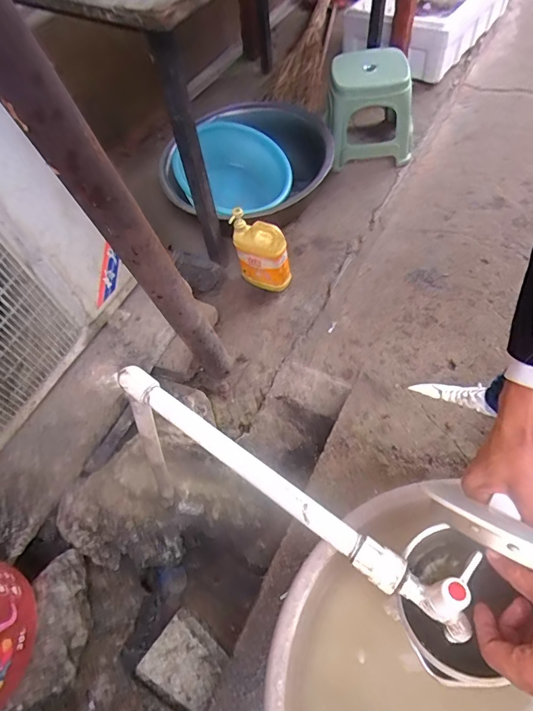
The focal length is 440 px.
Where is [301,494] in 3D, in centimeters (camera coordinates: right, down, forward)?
(3.7, 14.5, 45.6)

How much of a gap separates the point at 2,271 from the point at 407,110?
1.290 m

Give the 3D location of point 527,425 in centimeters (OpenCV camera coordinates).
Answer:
(27.1, 7.3, 45.2)

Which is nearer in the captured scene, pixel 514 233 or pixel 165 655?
pixel 165 655

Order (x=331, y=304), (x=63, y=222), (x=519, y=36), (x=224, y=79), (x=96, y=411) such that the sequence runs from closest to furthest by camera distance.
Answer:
(x=63, y=222)
(x=96, y=411)
(x=331, y=304)
(x=224, y=79)
(x=519, y=36)

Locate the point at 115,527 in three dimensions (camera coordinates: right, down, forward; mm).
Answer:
(-307, 350, 886)

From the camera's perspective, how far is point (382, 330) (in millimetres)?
1275

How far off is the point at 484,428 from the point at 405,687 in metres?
0.527

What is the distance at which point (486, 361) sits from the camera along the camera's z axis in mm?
1173

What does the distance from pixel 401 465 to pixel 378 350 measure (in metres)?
0.399

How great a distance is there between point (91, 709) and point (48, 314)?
2.555 feet

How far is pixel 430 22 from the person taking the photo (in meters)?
1.637

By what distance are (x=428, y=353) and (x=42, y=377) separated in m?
0.987

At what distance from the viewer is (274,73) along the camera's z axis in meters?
1.871

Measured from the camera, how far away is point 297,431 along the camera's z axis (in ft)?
3.589

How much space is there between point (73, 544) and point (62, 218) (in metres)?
0.653

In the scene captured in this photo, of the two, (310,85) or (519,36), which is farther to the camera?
(519,36)

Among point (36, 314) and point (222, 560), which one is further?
point (222, 560)

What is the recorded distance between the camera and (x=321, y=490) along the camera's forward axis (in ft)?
3.014

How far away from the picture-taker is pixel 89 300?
1.024m

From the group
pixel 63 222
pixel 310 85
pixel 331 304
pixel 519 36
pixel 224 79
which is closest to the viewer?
pixel 63 222

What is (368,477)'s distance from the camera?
91.7 centimetres

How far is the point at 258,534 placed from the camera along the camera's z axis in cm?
101.4
